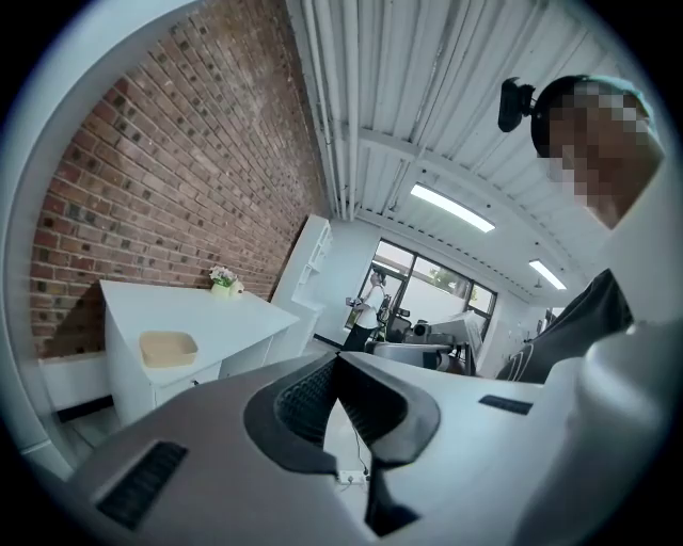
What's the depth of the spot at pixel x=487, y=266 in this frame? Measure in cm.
about 304.1 cm
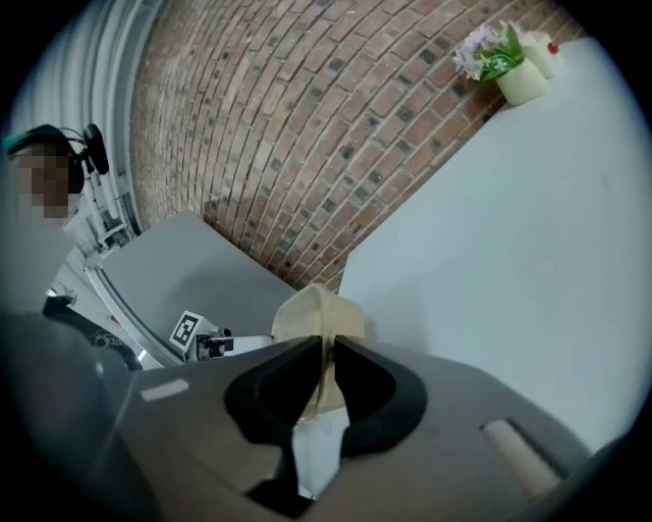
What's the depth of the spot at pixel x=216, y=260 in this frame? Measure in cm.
about 56.1 cm
